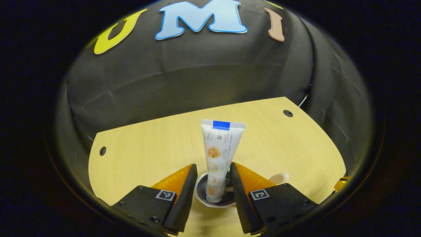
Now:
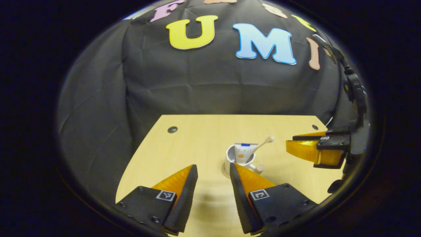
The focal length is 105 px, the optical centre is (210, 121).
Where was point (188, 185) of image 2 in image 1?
on the gripper
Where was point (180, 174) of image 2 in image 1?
on the gripper
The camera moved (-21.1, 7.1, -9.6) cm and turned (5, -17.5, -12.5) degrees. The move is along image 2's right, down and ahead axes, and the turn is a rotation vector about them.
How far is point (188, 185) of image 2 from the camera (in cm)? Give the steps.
In image 1: it moves with the camera, so can't triangulate
Depth by eye ~ 8.7 cm
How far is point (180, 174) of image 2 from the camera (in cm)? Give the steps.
In image 1: it moves with the camera, so can't triangulate
Depth by eye ~ 10.9 cm
